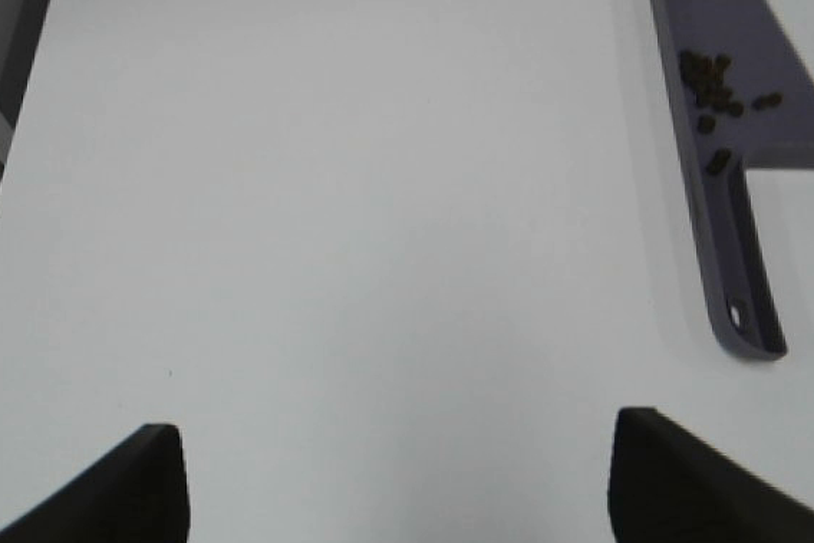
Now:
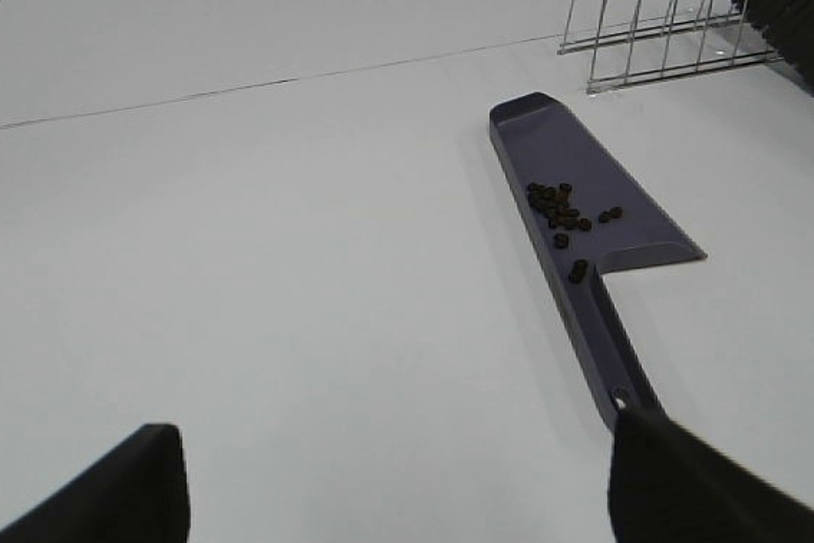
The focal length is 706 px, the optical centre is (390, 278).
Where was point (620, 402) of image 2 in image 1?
[734, 312]
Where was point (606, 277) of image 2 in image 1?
[748, 174]
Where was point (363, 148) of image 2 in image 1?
out of view
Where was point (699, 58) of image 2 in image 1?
out of view
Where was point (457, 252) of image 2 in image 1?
[588, 119]
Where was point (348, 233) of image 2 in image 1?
[473, 80]
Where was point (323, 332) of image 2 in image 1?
[435, 188]
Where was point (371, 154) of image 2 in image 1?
out of view
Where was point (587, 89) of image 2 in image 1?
out of view
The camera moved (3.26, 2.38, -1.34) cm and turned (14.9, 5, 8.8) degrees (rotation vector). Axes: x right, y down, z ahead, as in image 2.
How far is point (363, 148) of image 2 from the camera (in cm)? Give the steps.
In image 1: out of view, so can't triangulate
Depth ≈ 58.9 cm
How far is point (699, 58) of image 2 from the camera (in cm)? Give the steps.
In image 1: out of view, so can't triangulate
Depth ≈ 64.7 cm
